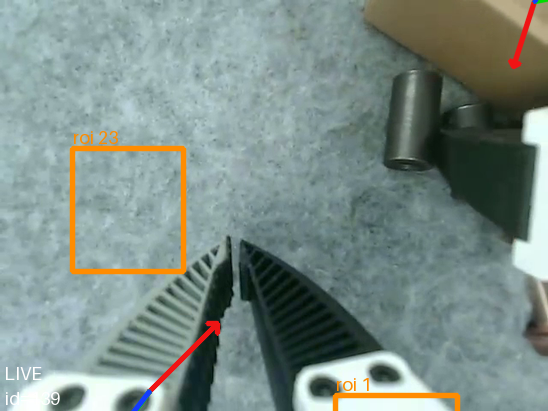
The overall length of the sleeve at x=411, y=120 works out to 0.036 metres.
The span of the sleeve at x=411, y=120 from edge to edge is 0.018 metres.
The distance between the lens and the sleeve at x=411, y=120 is 0.141 metres.
